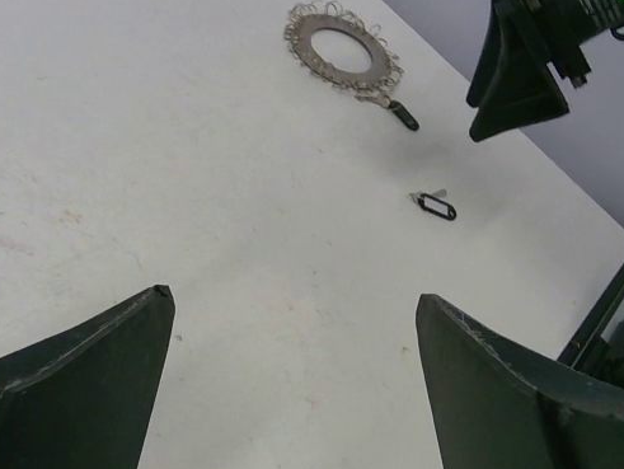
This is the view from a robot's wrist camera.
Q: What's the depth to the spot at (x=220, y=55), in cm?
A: ~55.6cm
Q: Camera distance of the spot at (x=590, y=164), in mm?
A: ~708mm
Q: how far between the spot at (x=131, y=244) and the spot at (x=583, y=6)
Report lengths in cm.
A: ~37.2cm
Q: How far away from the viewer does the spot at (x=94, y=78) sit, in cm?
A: ~46.9cm
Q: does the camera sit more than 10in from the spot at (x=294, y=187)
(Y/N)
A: Y
